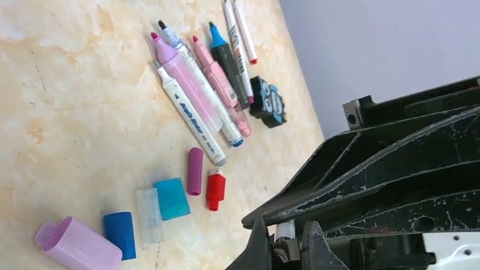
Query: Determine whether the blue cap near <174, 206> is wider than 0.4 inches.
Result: Yes
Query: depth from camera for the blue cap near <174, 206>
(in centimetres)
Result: Approximately 28.3 centimetres
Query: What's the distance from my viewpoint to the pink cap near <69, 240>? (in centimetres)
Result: Approximately 19.7 centimetres
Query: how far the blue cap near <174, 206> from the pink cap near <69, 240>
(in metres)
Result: Approximately 0.091 metres
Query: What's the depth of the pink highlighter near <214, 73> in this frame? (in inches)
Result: Approximately 14.9 inches
